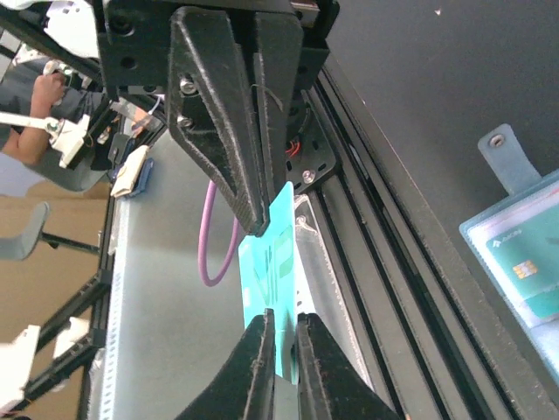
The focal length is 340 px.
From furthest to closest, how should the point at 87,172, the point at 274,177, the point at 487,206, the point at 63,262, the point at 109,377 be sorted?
the point at 63,262 > the point at 87,172 > the point at 109,377 > the point at 487,206 > the point at 274,177

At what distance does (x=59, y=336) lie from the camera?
73.4 centimetres

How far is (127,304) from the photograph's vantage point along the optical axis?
0.577m

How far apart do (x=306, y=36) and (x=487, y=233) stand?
178mm

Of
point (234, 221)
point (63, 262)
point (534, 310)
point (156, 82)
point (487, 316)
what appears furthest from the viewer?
point (63, 262)

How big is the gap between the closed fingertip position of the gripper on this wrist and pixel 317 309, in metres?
0.232

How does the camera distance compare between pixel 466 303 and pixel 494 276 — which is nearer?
pixel 494 276

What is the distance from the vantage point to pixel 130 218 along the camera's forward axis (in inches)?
27.74

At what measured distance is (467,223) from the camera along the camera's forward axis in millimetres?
254

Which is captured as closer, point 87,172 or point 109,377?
point 109,377

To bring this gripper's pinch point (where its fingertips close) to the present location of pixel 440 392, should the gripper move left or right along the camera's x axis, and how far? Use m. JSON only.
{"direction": "right", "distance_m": 0.109}

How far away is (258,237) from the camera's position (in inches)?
5.16

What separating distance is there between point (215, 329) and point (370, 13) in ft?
1.419

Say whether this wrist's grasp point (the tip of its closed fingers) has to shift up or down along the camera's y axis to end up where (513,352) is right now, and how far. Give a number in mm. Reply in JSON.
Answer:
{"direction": "down", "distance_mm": 55}

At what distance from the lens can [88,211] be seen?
3007mm

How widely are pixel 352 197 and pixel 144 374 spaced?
1.235 feet

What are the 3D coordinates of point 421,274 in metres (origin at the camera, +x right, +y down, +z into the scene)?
(0.115, 0.050, 0.268)

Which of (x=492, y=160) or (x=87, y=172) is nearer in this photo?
(x=492, y=160)

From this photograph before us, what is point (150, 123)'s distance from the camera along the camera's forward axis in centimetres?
81.3

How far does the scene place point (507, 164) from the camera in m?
0.233

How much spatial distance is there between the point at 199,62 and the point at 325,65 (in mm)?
375

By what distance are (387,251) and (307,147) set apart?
0.160 m

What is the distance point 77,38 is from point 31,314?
2671 millimetres

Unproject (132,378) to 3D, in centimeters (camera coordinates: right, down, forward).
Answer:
(-20.8, 24.1, 48.9)

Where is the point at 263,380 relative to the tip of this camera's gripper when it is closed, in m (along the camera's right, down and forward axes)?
(-0.005, -0.002, -0.032)

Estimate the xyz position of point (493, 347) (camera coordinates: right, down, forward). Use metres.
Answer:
(0.144, 0.090, 0.223)

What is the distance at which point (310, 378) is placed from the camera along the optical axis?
63 millimetres
